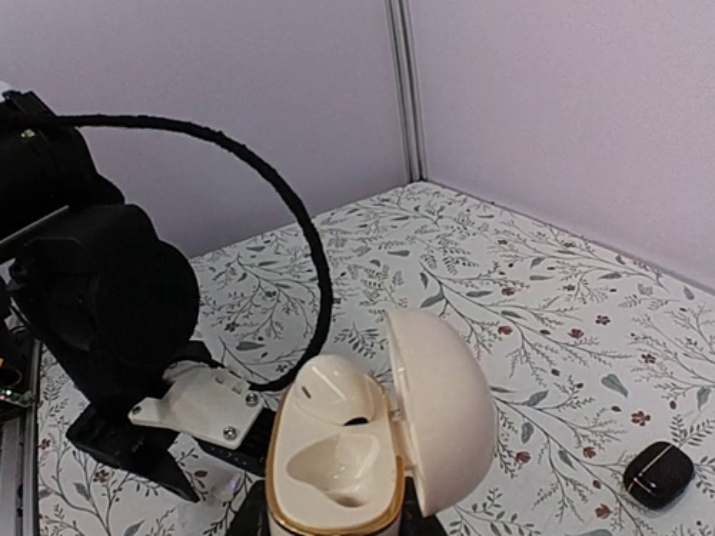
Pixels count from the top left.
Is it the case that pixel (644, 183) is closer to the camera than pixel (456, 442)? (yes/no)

no

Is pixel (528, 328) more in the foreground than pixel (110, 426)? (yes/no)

no

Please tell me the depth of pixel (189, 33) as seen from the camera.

I'd estimate 669mm.

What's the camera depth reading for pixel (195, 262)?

Roughly 730mm.

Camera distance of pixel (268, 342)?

Roughly 522mm.

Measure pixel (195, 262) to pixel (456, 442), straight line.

Best guess: 713mm.

